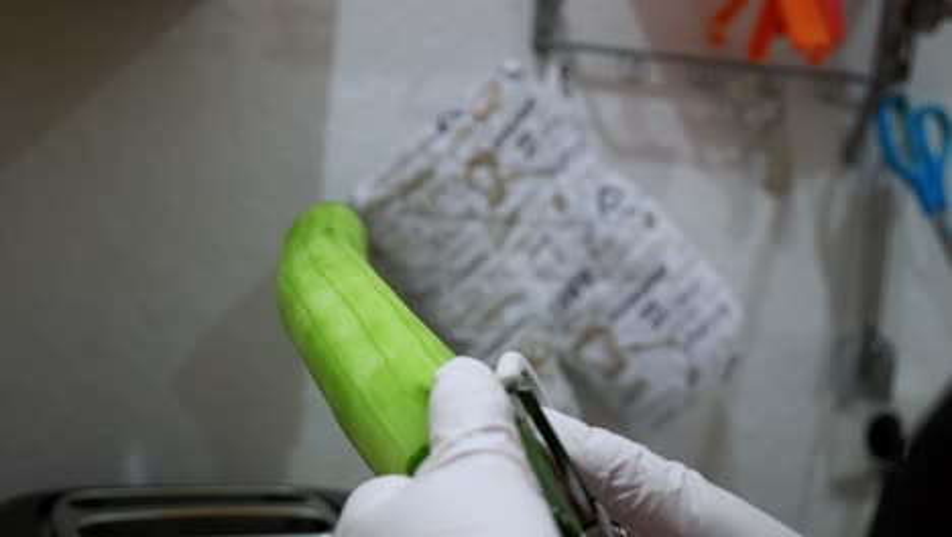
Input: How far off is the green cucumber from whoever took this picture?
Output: 592 mm
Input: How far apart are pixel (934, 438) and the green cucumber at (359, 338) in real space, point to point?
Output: 266 mm
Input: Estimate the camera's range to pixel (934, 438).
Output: 423 mm
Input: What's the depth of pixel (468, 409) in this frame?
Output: 525 mm
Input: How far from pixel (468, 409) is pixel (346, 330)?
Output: 100 mm
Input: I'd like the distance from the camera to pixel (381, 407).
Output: 559 mm
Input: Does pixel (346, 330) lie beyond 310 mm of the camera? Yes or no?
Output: yes
